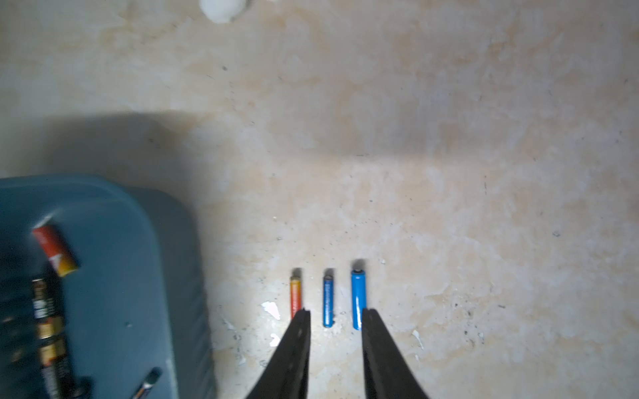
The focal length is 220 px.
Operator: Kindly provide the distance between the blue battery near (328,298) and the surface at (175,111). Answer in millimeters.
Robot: roughly 211 millimeters
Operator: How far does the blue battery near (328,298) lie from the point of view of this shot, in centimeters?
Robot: roughly 20.5 centimeters
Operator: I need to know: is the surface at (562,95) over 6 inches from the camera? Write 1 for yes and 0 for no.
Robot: 1
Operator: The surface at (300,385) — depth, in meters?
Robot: roughly 0.073 meters
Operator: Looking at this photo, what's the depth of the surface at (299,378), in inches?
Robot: roughly 2.7 inches
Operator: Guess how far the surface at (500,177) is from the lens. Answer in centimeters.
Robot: roughly 21.9 centimeters
